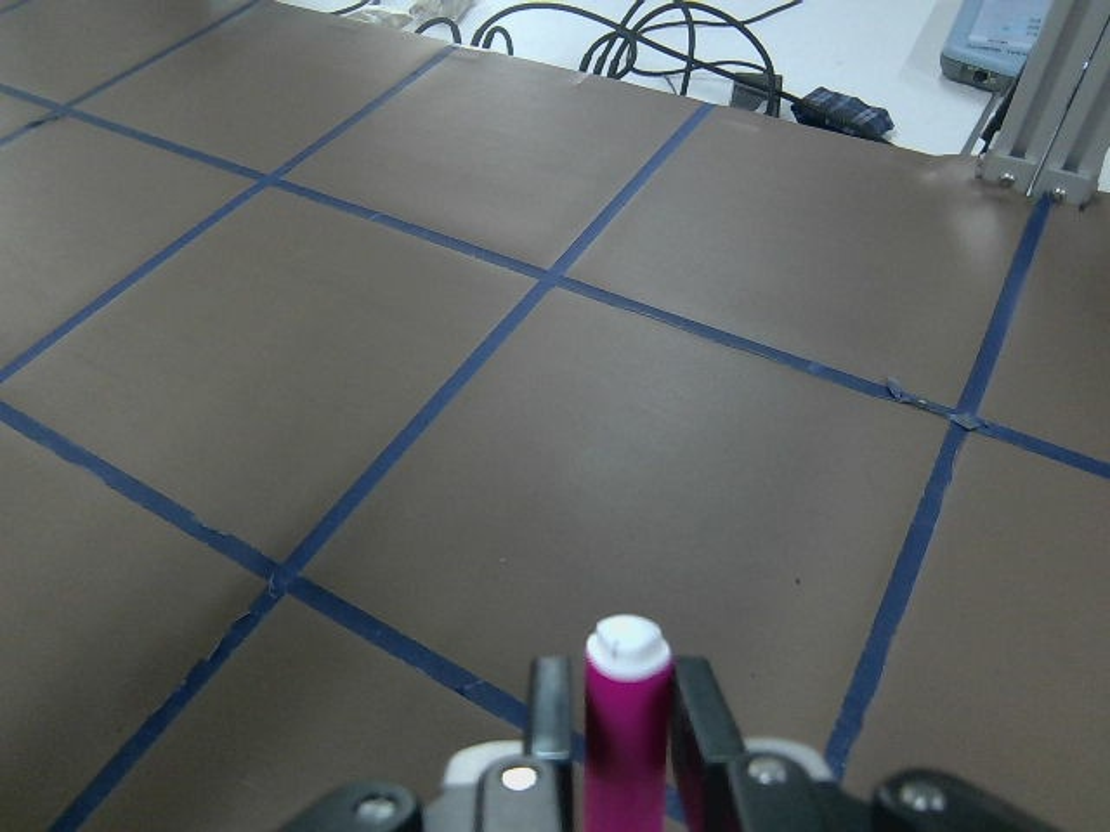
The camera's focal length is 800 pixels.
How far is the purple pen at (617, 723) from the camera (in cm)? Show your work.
True size ≈ 1.4 cm
Edge pixels: (587, 723), (666, 723)
Apparent size = 666 - 587 = 79 px
Distance from the camera = focal length × true size / apparent size = 800 × 1.4 / 79 = 14.2 cm
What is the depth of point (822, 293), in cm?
47.9
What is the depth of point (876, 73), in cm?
78.5
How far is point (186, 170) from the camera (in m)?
0.599
